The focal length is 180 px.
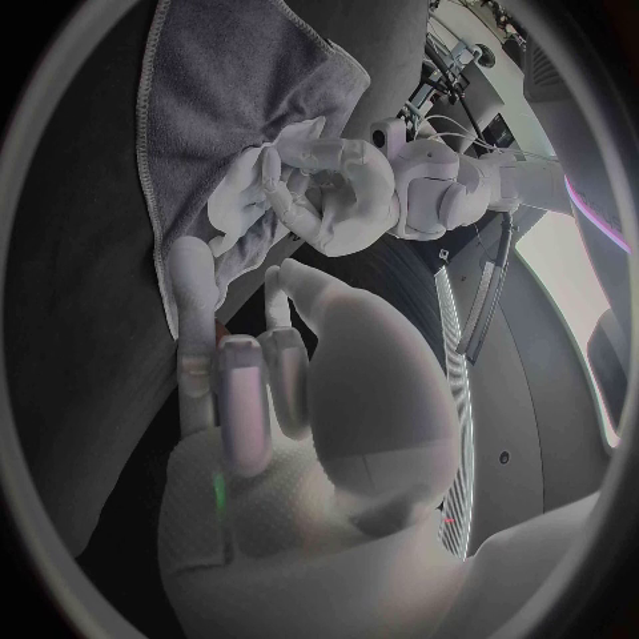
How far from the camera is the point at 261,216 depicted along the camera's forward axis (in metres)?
0.239

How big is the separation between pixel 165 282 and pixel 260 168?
0.438 feet

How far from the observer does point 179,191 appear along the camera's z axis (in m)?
0.095

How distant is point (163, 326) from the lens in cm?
17.0

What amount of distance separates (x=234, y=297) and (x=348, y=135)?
1.233 feet

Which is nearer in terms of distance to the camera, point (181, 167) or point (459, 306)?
point (181, 167)

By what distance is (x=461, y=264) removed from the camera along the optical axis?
6.530 feet

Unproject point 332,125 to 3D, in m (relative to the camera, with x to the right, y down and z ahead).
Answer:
(0.026, -0.237, 0.213)

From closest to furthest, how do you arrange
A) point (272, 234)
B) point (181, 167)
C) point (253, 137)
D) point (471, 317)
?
point (181, 167)
point (253, 137)
point (272, 234)
point (471, 317)

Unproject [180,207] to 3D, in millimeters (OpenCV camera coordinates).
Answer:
(-105, -70, 105)

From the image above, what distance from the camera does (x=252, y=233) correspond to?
24.5 cm

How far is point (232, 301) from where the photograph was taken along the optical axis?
1.147 feet

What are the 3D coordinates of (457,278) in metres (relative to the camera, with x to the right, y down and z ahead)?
(1.952, -0.444, 1.986)

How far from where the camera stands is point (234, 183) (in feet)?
0.468

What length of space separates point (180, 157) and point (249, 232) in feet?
0.521

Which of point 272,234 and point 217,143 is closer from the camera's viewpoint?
point 217,143

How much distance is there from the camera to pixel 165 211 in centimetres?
9.4

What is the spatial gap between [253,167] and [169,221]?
0.093 m

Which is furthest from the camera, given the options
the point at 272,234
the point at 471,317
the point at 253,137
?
the point at 471,317

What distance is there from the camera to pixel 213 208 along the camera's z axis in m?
0.136

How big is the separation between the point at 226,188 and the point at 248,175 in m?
0.028

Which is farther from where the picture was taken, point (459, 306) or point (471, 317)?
point (459, 306)

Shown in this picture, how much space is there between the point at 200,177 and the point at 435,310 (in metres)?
2.284
